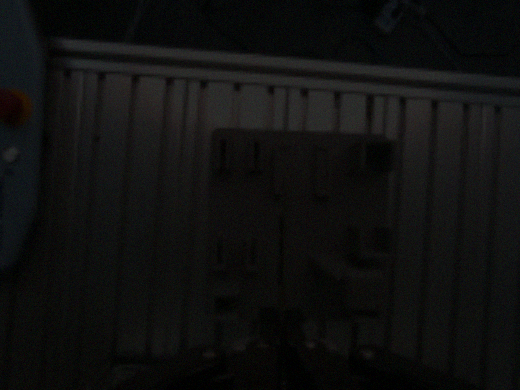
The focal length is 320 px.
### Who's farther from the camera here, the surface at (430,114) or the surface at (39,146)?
The more distant is the surface at (430,114).

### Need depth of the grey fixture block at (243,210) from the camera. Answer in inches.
Roughly 14.5 inches.

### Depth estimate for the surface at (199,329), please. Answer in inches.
It's 14.6 inches away.

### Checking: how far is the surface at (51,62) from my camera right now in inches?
Depth: 14.5 inches.

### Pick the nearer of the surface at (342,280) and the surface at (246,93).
The surface at (342,280) sits closer.

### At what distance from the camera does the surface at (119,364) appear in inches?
Maybe 14.2 inches.

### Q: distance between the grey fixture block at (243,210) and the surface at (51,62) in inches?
They're about 11.1 inches apart.

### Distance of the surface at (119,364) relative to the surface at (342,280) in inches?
My estimate is 11.1 inches.

